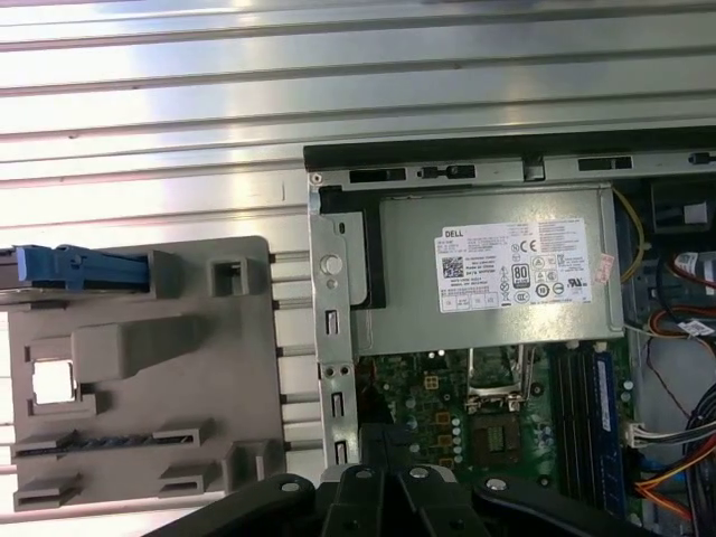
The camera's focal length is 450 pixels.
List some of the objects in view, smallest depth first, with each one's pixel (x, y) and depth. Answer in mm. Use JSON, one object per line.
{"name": "blue plastic part", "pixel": [74, 266], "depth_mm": 244}
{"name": "blue plastic part", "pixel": [608, 452], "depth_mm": 342}
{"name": "green motherboard", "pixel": [426, 393], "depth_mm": 358}

